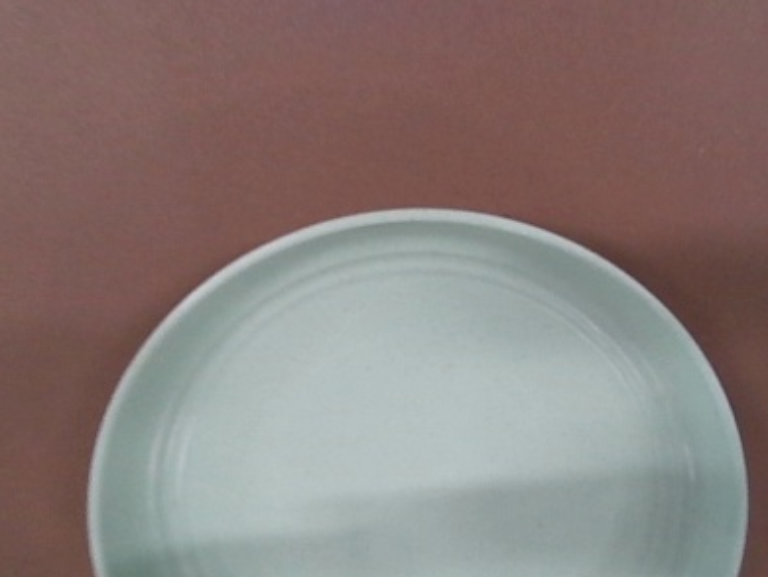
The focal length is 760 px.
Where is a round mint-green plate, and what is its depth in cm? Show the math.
Pixel: (241, 402)
Edges: (87, 507), (747, 507)
Size in the image = 747 - 87 = 660 px
Physical size: about 19.7 cm
Depth = focal length * physical size / size in the image = 760 * 19.7 / 660 = 22.7 cm
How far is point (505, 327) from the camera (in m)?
0.233
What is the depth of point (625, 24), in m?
0.214
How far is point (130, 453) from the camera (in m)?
0.229
